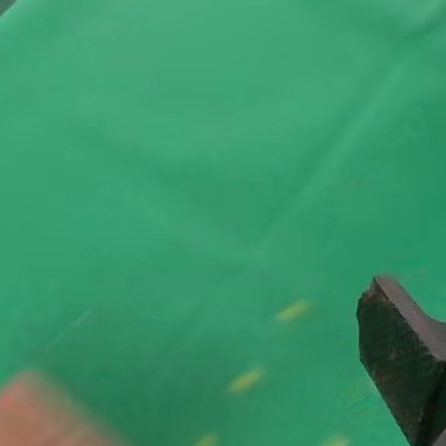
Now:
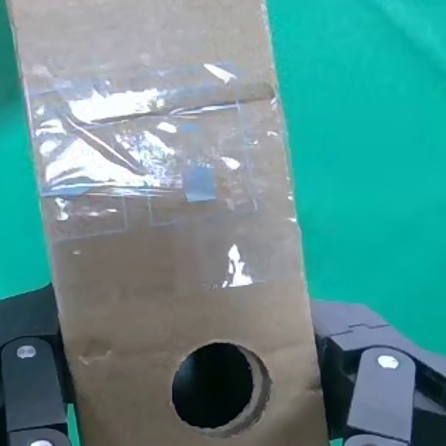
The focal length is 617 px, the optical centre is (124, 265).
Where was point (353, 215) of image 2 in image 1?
[247, 162]
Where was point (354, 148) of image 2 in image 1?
[227, 95]
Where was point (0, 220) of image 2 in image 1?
out of view
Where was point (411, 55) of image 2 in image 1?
out of view
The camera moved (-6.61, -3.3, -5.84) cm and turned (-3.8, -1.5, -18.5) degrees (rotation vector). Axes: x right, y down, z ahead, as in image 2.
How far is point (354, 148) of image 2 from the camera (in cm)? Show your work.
Match in image 1: (227, 95)
Lens distortion: small
Corrected for the turn = (227, 95) rotated by (3.8, 1.5, 18.5) degrees = (302, 95)
Shift in y = 95 - 148 = -53 px
Pixels from centre = 95 - 265 = -170 px
Depth = (focal length × move down - pixels from centre × move ahead) / shift = (617 × (-3.3) - (-170) × (-5.84)) / (-53) = (-2036.1 - 992.8) / (-53) = -3028.9 / (-53) = 57.1 cm
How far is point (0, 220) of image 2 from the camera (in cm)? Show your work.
Match in image 1: out of view, so can't triangulate
Depth ≈ 54.9 cm
